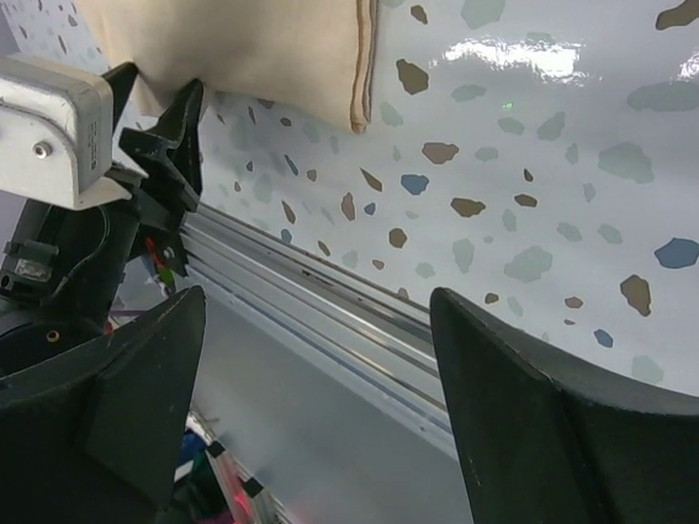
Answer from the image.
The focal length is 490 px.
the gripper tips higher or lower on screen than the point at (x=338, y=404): higher
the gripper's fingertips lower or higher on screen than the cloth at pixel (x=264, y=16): lower
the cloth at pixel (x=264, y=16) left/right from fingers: left 2.8 centimetres
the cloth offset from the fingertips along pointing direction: 15.7 centimetres
